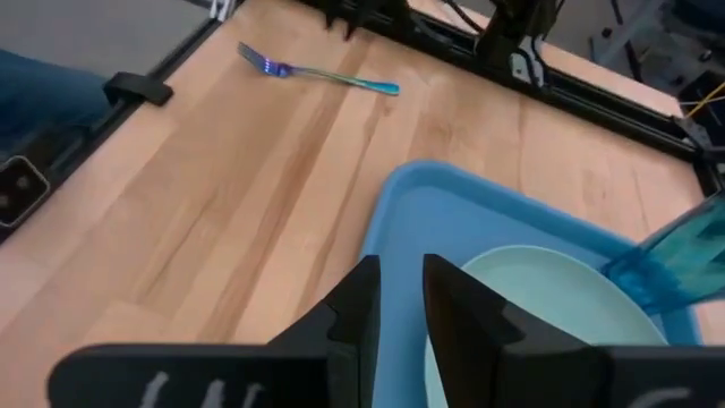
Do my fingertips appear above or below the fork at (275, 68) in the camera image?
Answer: Below
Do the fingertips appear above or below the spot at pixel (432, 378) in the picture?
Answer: Above
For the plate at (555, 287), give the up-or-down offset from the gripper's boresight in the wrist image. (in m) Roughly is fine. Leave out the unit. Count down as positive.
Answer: 0.15
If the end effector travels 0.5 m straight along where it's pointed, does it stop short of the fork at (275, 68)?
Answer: No
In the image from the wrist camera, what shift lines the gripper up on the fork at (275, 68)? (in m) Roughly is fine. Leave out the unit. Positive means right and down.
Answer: [-0.12, -0.06]
